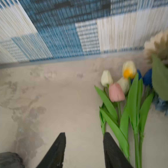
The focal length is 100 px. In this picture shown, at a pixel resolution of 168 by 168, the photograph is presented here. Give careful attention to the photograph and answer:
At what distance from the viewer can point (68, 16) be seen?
298 millimetres

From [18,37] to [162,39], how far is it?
1.526 feet

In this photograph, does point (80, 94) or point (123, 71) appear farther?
point (80, 94)

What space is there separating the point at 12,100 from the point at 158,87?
0.444 meters

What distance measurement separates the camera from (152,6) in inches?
9.89

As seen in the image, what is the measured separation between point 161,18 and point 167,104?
0.220m

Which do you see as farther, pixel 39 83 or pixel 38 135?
pixel 39 83

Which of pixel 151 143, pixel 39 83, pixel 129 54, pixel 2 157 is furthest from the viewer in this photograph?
pixel 39 83

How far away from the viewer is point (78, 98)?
300 millimetres

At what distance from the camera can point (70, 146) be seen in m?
0.244

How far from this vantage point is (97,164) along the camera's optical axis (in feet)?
0.703

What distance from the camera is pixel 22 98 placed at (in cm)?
35.6

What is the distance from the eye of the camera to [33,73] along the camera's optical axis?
0.406 meters

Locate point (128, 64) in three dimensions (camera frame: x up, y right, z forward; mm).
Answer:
(44, 111, 242)

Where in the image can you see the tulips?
(117,92)

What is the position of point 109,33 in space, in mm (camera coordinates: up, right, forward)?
(156, 86, 325)

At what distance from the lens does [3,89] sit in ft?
1.327

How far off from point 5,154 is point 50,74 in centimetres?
24.5
